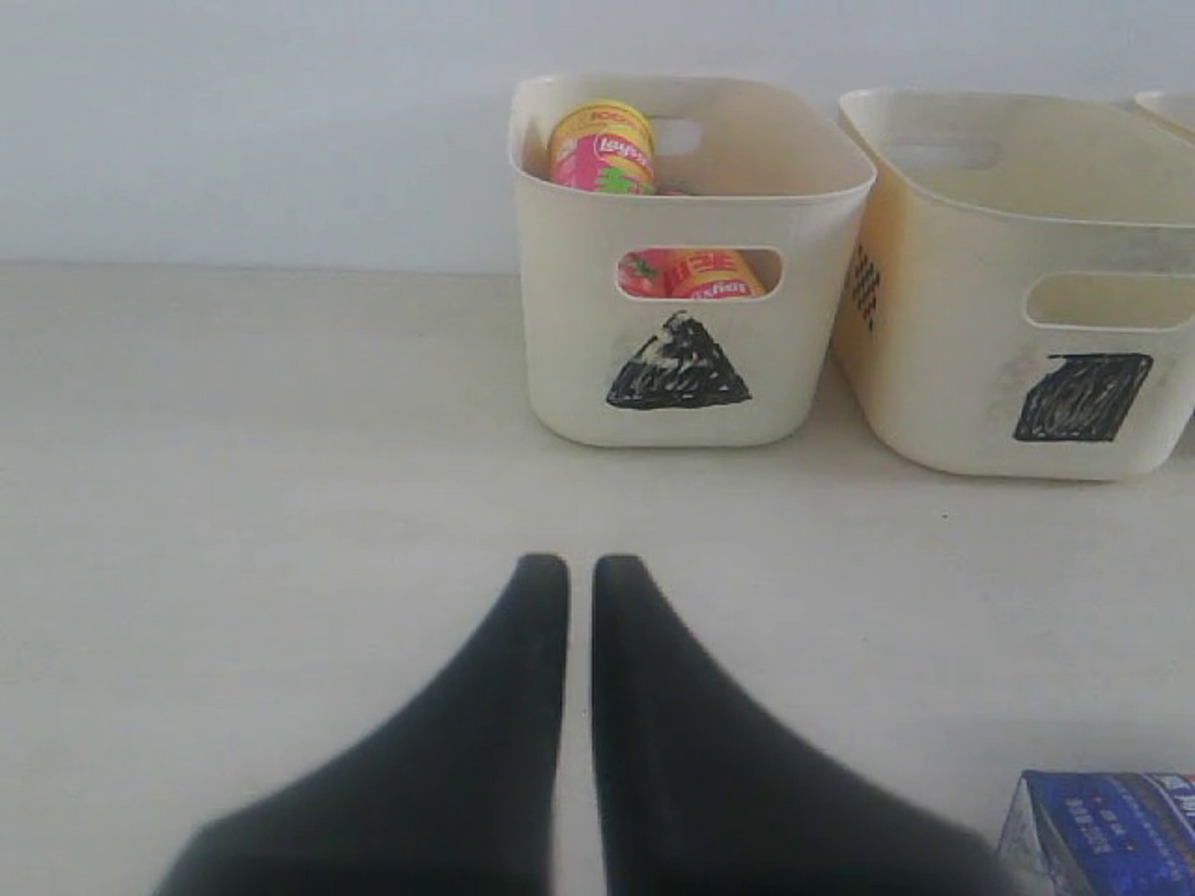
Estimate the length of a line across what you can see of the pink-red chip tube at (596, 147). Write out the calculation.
Real span: about 6.7 cm
Opposite edges: (549, 147), (654, 147)
Span in the image = 654 - 549 = 105 px
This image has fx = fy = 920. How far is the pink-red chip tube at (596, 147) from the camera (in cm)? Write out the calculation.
Distance = focal length * real span / span in the image = 920 * 6.7 / 105 = 58.7 cm
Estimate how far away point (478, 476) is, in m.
0.47
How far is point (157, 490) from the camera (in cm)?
44.9
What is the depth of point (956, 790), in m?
0.32
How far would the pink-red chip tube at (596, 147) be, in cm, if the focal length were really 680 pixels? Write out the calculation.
Distance = focal length * real span / span in the image = 680 * 6.7 / 105 = 43.4 cm
